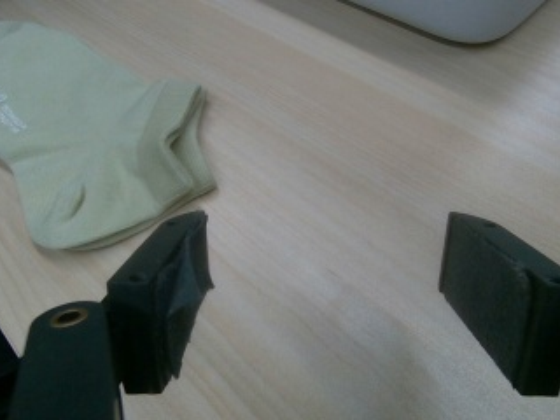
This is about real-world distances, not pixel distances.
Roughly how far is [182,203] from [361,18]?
163 mm

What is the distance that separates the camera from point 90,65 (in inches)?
9.00

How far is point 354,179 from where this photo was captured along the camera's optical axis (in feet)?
0.554

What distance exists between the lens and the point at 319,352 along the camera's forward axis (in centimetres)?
13.0

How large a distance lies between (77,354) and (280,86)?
0.576 feet

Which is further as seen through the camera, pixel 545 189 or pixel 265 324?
pixel 545 189

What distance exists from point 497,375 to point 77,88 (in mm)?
242

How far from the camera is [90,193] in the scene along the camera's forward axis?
6.92 inches

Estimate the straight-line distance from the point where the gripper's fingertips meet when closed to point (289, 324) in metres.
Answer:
0.043

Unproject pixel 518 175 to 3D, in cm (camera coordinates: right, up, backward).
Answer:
(10.5, 1.5, -16.3)

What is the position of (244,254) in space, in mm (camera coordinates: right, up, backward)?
(-14, -18, -153)

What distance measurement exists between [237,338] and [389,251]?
0.067 metres

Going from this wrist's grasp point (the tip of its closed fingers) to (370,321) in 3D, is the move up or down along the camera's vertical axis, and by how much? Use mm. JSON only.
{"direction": "down", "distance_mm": 33}

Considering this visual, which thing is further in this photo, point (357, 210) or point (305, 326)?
point (357, 210)

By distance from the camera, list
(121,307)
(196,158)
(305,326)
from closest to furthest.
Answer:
1. (121,307)
2. (305,326)
3. (196,158)

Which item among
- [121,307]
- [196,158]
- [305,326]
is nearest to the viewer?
[121,307]

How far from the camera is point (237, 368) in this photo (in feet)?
0.425

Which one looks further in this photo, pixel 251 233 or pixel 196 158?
pixel 196 158

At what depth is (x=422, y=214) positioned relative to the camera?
6.16 inches

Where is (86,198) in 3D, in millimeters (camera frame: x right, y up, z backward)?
(-88, 5, -174)

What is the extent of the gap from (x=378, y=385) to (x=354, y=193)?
0.253 feet

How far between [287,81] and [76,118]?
115 millimetres

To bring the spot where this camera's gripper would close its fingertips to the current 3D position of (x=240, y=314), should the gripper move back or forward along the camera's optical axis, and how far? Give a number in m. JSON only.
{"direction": "forward", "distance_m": 0.028}

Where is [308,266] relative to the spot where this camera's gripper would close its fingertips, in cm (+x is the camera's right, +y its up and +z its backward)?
(0.0, -1.6, -3.6)

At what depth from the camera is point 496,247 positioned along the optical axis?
0.075 metres

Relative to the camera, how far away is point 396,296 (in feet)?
0.455

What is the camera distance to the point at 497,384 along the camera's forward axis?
12.0cm
